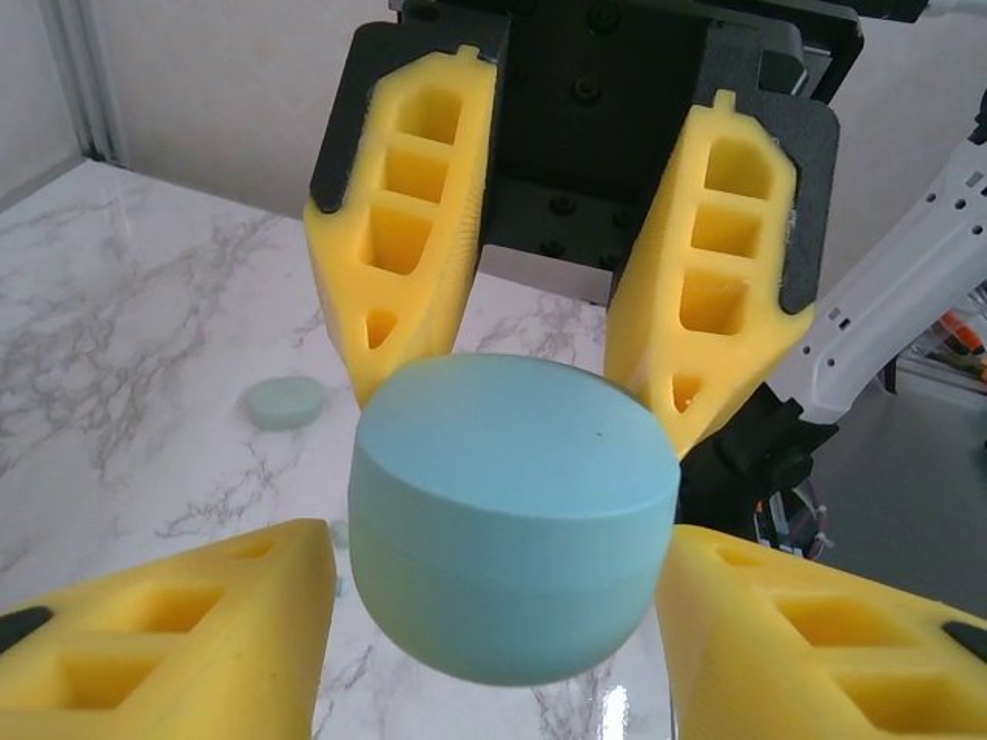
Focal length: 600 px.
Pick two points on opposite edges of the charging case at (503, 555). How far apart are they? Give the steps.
Physical size ≈ 4.4 cm
Edge pixels: (485, 684), (531, 357)
Size in the image = √((531 − 485)² + (684 − 357)²) = 330 px
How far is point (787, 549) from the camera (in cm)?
52.6
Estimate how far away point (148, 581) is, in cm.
6.6
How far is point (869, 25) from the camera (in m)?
0.544
